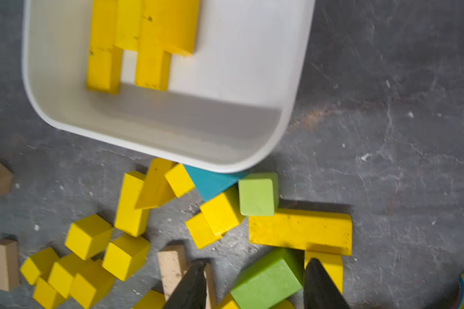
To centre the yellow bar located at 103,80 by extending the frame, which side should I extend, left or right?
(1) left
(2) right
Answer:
(1)
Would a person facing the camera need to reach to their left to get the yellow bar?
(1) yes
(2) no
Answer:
(2)
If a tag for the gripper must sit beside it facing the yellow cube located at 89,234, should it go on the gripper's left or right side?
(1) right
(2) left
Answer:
(2)
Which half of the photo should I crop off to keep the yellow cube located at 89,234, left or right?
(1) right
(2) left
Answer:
(1)
